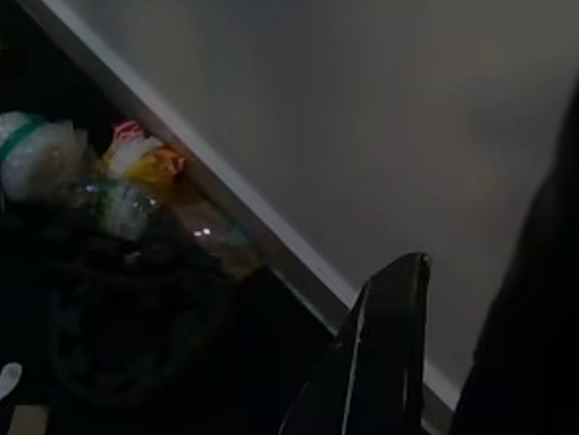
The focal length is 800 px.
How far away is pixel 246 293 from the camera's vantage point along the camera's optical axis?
0.781 m

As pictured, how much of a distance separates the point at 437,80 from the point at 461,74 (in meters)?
0.020

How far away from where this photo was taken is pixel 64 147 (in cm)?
80.4

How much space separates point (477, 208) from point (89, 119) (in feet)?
1.773

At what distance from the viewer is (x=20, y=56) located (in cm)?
93.0

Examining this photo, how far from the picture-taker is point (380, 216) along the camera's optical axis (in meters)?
0.565

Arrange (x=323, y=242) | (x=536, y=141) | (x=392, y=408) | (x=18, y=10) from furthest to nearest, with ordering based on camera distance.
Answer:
1. (x=18, y=10)
2. (x=323, y=242)
3. (x=536, y=141)
4. (x=392, y=408)

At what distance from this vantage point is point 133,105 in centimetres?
83.7

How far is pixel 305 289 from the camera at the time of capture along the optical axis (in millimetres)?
755

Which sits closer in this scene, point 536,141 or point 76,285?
point 536,141

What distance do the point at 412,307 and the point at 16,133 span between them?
2.505ft

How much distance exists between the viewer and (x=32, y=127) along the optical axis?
0.811m

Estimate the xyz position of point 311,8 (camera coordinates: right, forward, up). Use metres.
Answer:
(0.012, 0.466, 0.124)

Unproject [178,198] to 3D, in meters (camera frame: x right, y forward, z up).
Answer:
(-0.109, 0.812, 0.020)

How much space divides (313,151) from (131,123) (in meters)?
0.305

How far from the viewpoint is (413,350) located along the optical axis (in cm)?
9.6

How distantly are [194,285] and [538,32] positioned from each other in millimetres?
487

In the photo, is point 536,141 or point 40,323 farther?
point 40,323

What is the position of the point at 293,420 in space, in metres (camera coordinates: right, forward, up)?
(0.001, 0.089, -0.021)

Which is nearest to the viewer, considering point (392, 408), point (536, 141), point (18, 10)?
point (392, 408)

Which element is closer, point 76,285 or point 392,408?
point 392,408

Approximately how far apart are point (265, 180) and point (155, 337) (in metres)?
0.175

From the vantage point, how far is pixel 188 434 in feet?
2.350
